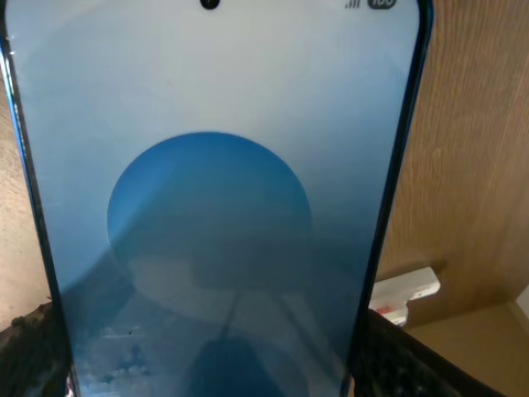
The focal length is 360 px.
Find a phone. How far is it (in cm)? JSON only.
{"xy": [211, 111], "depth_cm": 6.8}
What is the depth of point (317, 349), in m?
0.089
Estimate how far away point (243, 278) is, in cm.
8.2
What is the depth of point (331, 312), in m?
0.085
